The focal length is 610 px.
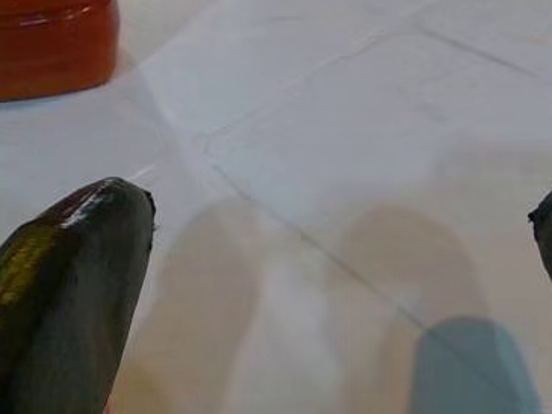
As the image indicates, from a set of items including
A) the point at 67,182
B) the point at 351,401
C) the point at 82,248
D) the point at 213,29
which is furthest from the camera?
the point at 213,29

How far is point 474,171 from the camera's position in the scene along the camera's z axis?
0.520 ft

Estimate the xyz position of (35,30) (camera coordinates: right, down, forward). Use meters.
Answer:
(-0.071, -0.052, 0.180)

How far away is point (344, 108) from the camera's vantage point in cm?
18.5

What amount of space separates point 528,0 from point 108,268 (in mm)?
233

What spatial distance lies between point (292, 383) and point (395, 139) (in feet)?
0.272

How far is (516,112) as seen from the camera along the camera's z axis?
0.595 ft

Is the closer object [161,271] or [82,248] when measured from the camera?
[82,248]

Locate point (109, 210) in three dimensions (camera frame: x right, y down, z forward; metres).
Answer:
(-0.024, 0.000, 0.088)

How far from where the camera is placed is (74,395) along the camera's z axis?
75 mm

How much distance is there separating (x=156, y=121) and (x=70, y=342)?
0.384 ft

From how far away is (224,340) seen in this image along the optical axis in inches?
4.76

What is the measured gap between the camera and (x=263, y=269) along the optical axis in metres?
0.135

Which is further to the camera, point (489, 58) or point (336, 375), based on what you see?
point (489, 58)

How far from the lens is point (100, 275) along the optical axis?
8.1 cm

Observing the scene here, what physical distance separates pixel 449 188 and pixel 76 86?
121 mm

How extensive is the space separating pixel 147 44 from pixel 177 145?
2.80 inches

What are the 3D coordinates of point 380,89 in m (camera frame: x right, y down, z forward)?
(0.034, -0.038, 0.194)

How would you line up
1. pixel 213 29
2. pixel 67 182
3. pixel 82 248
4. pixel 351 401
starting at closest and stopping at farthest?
pixel 82 248
pixel 351 401
pixel 67 182
pixel 213 29

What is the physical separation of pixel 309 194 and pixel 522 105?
8.0cm

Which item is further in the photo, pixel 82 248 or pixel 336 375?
pixel 336 375

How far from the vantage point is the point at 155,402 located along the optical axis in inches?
4.39

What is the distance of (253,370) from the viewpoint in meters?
0.116
